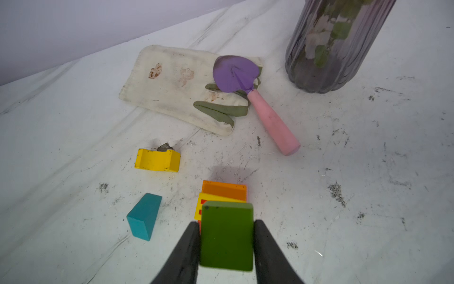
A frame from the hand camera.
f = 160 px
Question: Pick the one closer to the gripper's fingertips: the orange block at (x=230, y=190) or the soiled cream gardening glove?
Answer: orange block

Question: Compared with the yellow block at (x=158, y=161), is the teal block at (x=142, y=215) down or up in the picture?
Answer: down

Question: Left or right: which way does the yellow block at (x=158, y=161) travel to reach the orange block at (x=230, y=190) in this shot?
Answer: right

